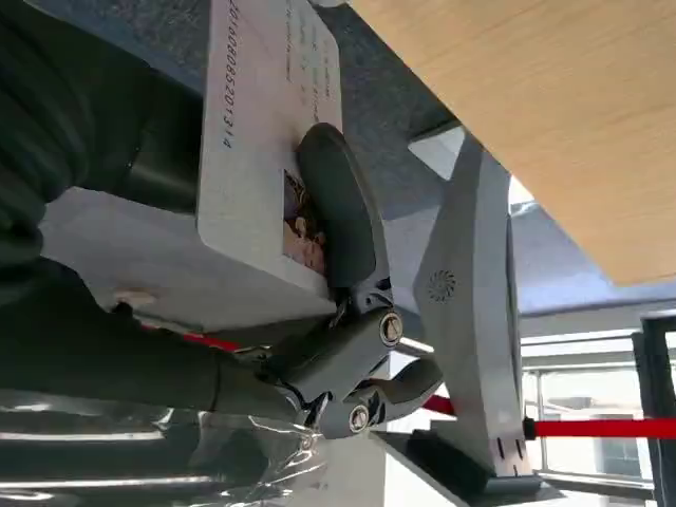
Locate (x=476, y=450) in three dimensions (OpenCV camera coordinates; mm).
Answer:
(283, 400, 907)

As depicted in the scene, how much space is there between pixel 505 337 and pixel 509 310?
0.290 ft

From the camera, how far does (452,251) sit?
111.0cm

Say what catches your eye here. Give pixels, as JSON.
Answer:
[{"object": "card", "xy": [266, 157]}]

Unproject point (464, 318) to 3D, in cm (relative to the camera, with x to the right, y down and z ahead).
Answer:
(28.7, 14.8, 102.2)

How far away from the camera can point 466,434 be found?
36.68 inches

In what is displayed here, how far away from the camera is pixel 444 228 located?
3.786 ft

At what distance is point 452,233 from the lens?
3.699 ft

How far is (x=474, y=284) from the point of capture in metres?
1.04

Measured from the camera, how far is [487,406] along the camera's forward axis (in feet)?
3.07

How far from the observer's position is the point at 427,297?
1119mm

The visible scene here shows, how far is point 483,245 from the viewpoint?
1.11 m
